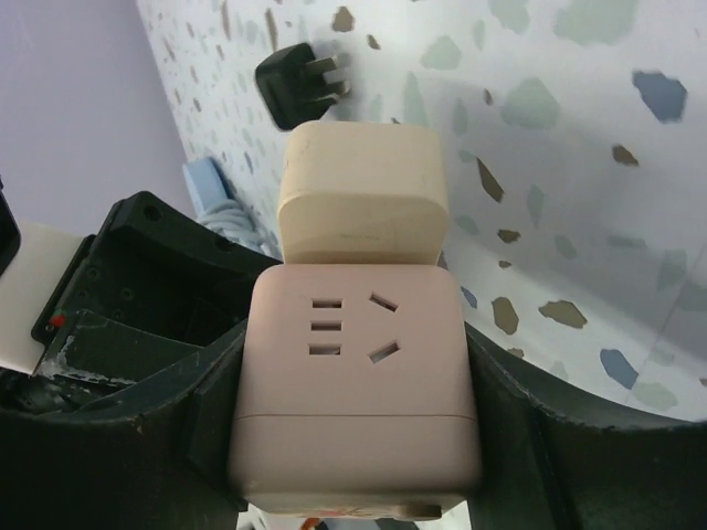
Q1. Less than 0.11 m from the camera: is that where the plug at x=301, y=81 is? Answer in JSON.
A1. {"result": false}

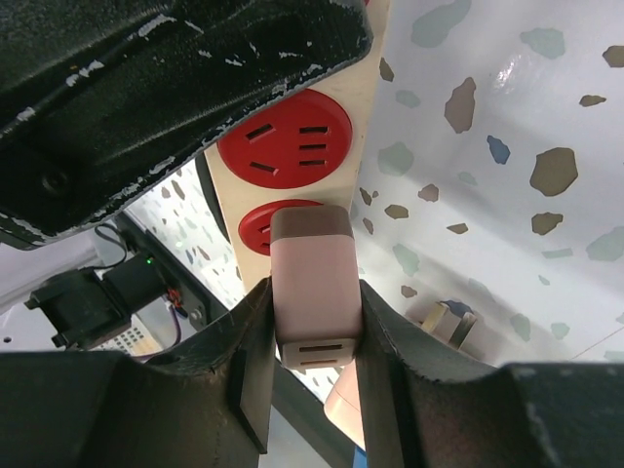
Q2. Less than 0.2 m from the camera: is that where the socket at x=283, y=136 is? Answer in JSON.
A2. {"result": true}

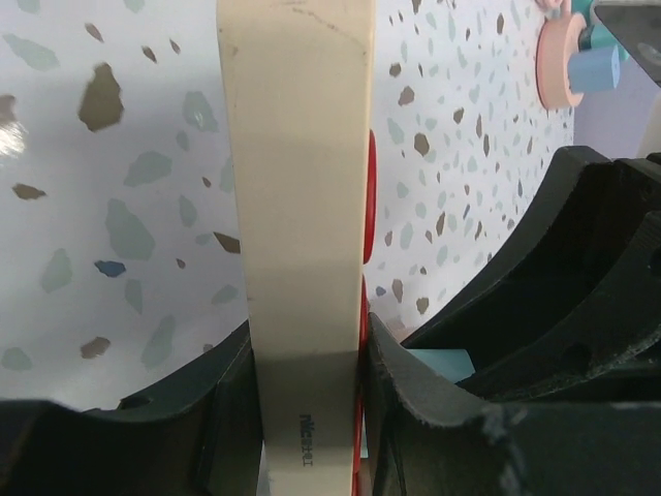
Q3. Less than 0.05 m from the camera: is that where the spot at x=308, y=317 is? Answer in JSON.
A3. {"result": false}

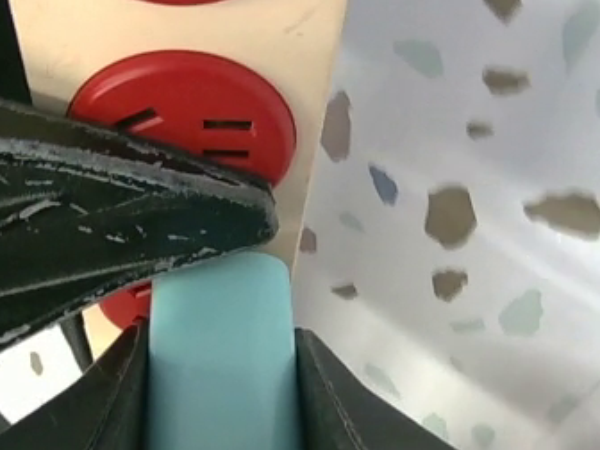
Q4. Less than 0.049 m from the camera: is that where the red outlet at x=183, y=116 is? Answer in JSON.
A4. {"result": false}

